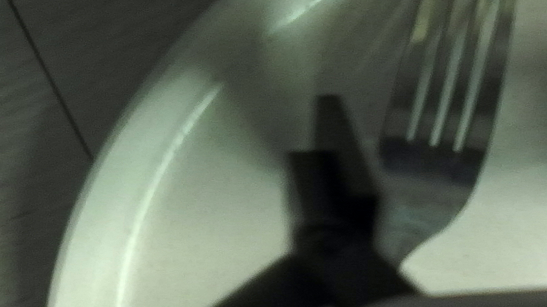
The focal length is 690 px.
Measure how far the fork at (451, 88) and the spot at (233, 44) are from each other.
I get 1.9 inches.
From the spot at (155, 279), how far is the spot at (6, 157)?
The distance is about 1.9 inches.
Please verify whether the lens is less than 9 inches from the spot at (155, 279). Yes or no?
yes
